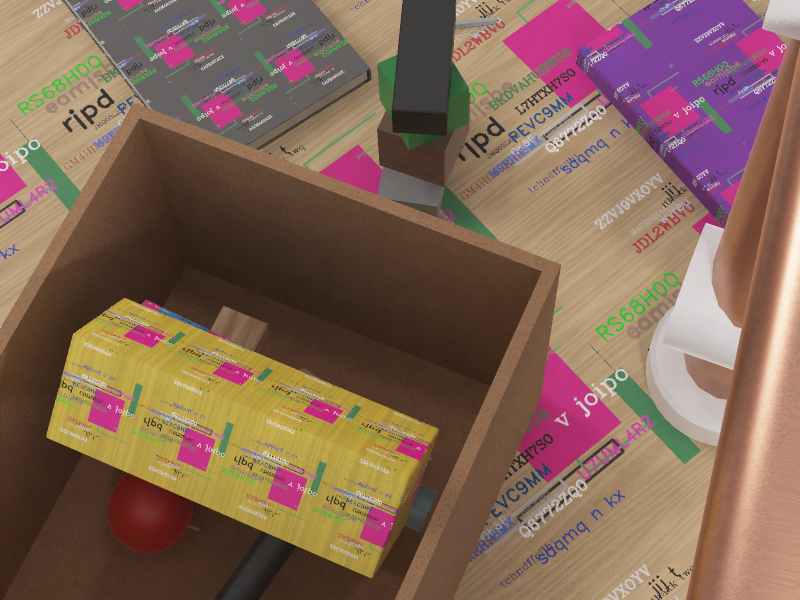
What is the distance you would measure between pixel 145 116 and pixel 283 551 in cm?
29.9

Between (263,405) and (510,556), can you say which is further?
(510,556)

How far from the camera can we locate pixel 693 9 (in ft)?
4.360

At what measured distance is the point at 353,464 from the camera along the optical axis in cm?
93.0

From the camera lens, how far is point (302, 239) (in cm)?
112.4

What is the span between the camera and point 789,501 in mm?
730

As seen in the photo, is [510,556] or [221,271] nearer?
[510,556]

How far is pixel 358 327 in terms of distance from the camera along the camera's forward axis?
1.222m

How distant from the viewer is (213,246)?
1.203 m

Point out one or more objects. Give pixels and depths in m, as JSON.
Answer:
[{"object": "block", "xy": [424, 67], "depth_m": 1.146}]

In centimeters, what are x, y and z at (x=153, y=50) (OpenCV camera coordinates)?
(-20.0, -20.3, 132.8)

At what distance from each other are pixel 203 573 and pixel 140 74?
0.415 meters

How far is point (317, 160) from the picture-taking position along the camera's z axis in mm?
1302

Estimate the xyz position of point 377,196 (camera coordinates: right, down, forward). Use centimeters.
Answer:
(-1.4, -6.6, 103.6)

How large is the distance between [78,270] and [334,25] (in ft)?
1.288

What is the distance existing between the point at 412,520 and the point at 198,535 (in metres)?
0.169

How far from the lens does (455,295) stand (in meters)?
1.097
